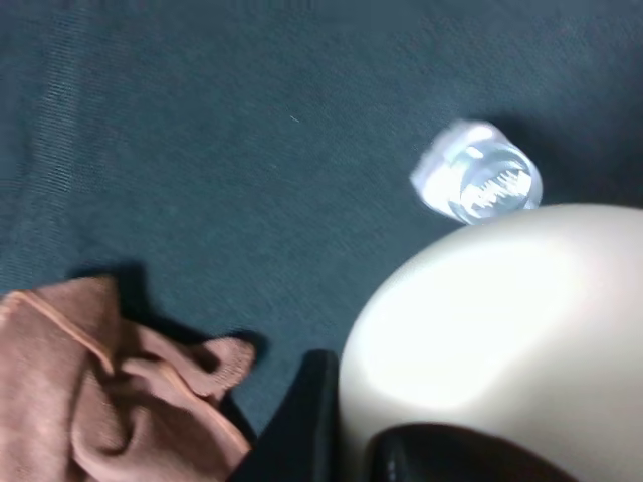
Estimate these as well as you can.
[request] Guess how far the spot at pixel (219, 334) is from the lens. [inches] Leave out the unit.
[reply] 13
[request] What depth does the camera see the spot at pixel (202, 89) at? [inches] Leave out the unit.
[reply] 12
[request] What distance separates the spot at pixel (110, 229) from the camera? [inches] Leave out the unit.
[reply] 12
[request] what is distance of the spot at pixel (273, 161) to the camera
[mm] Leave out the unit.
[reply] 301
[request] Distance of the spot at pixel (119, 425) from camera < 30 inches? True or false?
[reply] True
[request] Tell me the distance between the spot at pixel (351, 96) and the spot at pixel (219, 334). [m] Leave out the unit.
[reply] 0.14
